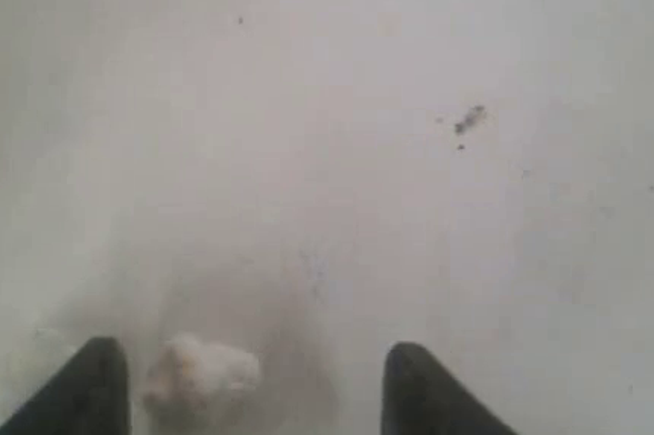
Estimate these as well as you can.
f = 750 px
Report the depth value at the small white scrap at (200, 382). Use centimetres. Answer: approximately 13.9 centimetres
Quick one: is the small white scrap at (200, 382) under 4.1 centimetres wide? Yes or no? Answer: yes
